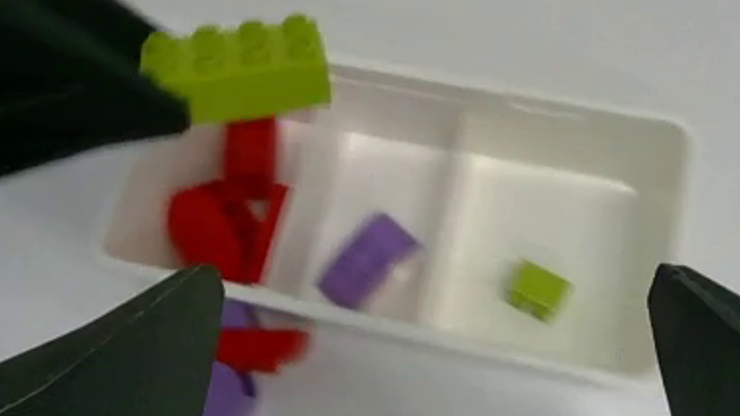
Does reaching the green lego seen at (260, 70) mean moving the hand left or right? left
Does reaching the purple lego seen at (378, 246) mean moving the hand left or right? left
How far should I advance the hand so its fingertips are level with the purple lego seen at (378, 246)? I need it in millimeters. A rough figure will do. 189 mm
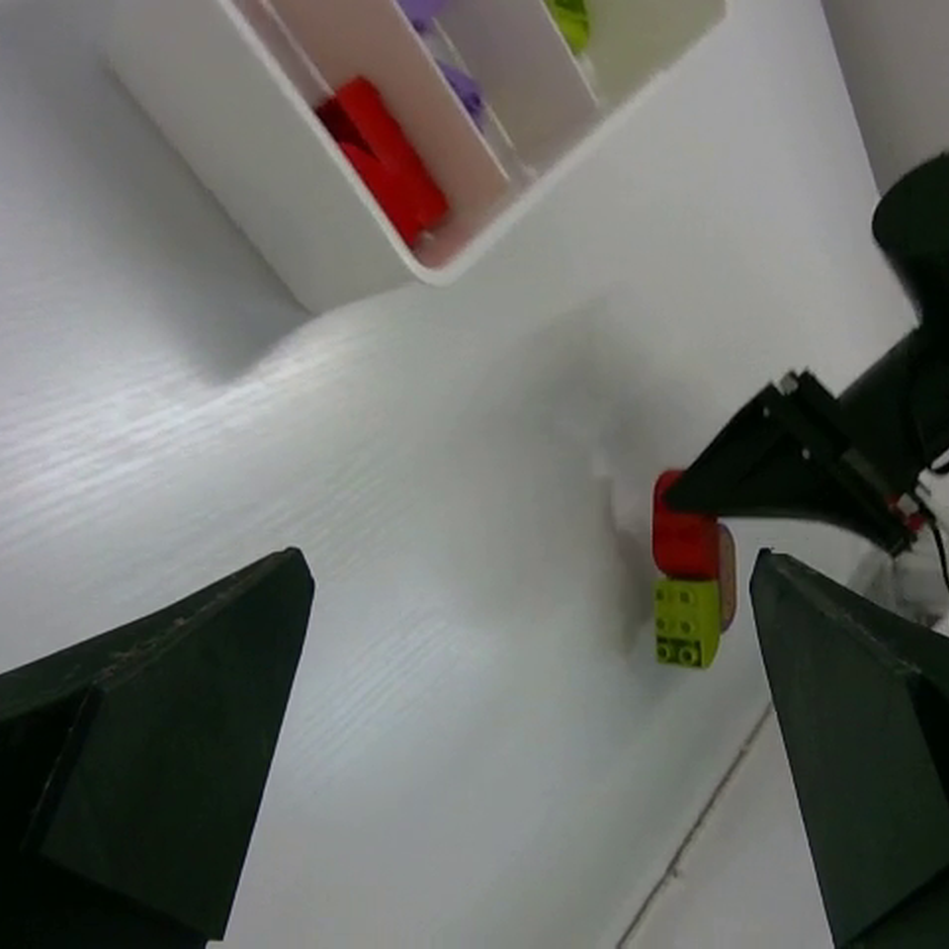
Does reaching the lime green lego seen at (689, 607) mean moving the hand left or right? right
How far should I advance the hand so its fingertips are level with the lime green lego seen at (689, 607)? I need it in millimeters. A rough figure will do. 135 mm
